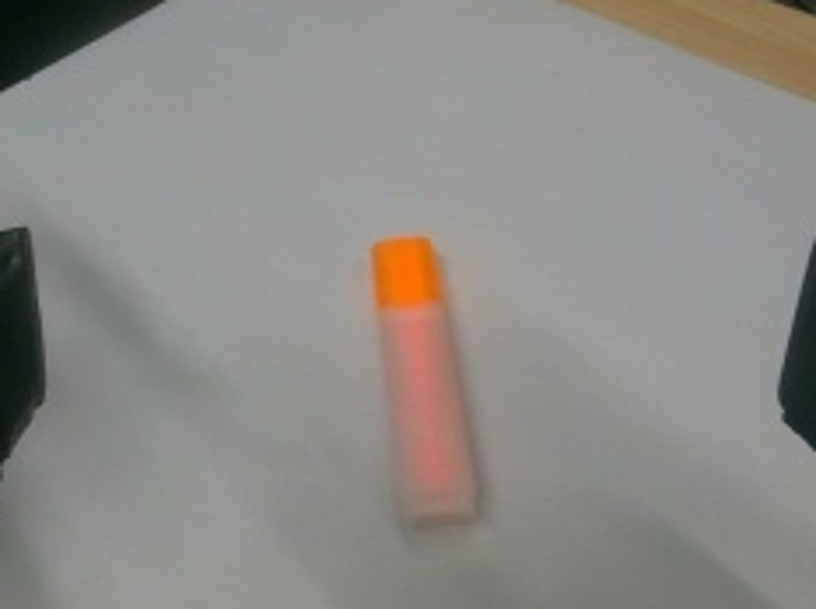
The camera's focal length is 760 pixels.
Prompt: Measure the width of the highlighter from the image.
Response: Approximately 2.6 cm.

Prompt: So how far away from us is the highlighter in this picture?
Response: Approximately 27.3 cm.

